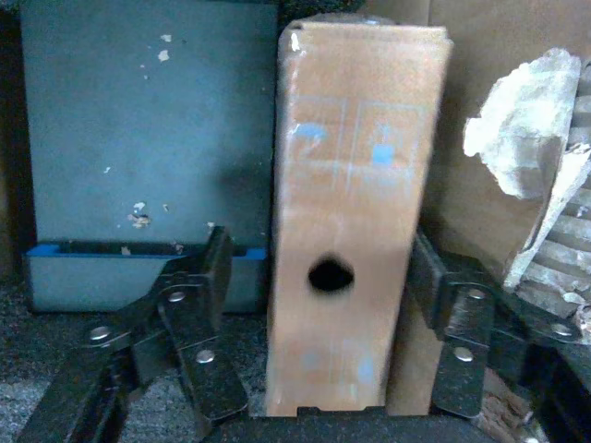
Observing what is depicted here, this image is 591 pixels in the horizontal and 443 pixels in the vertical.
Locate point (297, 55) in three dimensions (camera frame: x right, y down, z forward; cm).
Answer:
(0.1, -4.5, 10.9)

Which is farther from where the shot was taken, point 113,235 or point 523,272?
point 113,235

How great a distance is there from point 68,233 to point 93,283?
34 mm

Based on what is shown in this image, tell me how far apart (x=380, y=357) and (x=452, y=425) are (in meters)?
0.07

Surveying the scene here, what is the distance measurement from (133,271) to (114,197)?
46mm

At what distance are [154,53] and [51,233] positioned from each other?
123mm

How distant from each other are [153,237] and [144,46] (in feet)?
0.36

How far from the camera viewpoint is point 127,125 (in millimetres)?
232

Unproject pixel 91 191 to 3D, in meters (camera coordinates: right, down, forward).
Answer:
(-0.121, -0.018, 0.238)

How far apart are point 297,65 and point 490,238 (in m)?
0.08

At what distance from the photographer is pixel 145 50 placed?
0.736 feet

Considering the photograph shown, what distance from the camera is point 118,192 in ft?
0.79

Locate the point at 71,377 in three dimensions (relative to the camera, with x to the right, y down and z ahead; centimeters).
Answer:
(-4.7, 3.3, 8.4)

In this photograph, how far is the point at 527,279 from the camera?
127mm

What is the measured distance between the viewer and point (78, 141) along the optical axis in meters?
0.23

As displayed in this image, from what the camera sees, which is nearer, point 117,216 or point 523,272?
point 523,272

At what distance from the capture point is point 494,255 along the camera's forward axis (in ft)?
0.43

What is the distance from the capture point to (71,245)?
24.3 centimetres

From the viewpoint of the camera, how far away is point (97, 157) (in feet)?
0.77

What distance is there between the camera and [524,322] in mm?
100
